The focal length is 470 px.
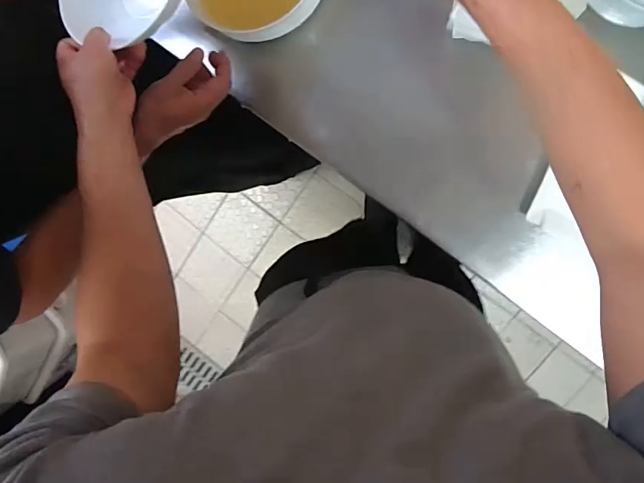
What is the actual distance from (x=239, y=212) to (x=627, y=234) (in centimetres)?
151.0

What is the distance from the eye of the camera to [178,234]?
1.736 meters

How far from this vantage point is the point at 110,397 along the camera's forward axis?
28.6 centimetres

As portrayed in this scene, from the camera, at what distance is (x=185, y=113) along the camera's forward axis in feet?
1.698

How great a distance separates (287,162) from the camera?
134.1cm

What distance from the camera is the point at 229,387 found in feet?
0.915

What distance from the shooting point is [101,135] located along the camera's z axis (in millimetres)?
405

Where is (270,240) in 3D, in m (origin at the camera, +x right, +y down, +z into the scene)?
(-0.184, -0.004, 1.681)

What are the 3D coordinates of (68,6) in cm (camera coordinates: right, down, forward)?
(-30.3, -26.9, 44.1)

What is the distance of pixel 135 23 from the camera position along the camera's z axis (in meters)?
0.477

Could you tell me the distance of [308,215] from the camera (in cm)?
162.7

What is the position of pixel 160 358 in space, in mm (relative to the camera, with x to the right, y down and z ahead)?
(-144, 110, 398)

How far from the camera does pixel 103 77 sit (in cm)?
40.8
